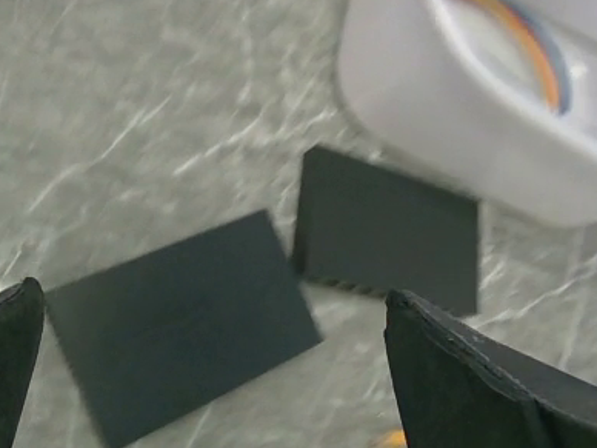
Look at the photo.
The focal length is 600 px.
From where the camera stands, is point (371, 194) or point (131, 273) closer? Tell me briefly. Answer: Of point (131, 273) and point (371, 194), the one nearer the lens is point (131, 273).
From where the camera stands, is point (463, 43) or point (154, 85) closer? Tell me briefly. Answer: Of point (154, 85) and point (463, 43), the one nearer the lens is point (463, 43).
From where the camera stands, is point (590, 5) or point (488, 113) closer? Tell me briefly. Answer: Of point (488, 113) and point (590, 5), the one nearer the lens is point (488, 113).
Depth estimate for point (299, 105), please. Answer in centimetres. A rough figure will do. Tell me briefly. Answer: Relative to the camera, point (299, 105) sits at a depth of 48 cm.
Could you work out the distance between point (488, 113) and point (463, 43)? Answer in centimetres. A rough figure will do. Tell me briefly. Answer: Between point (488, 113) and point (463, 43), the distance is 6 cm.
